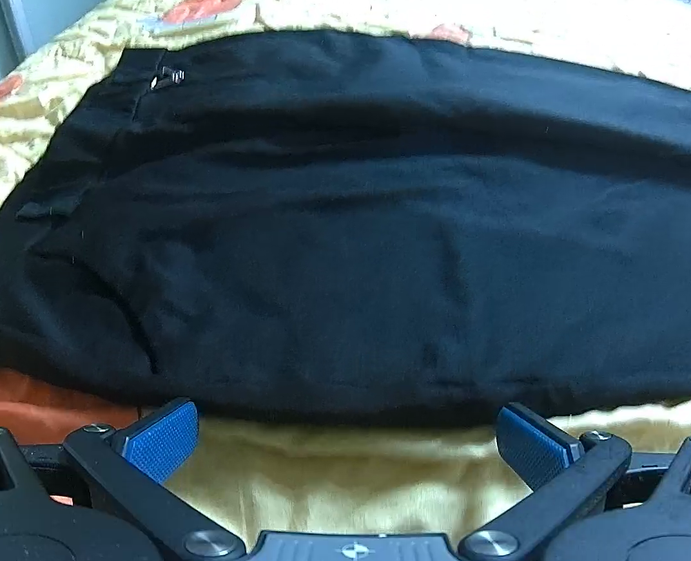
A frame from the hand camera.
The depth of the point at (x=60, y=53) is 0.377 m.
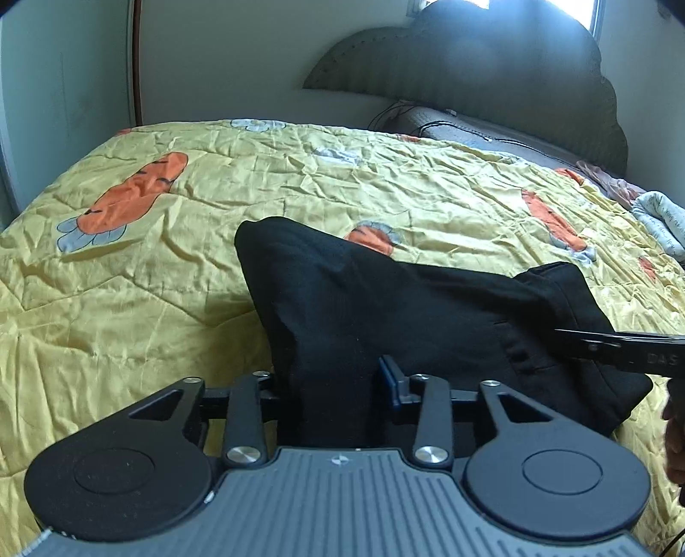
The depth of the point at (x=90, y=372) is 0.148 m.
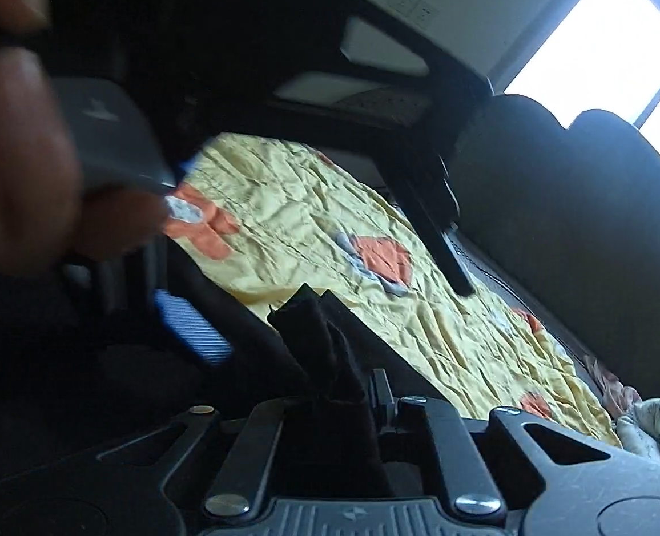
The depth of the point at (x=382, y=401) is 0.097 m.
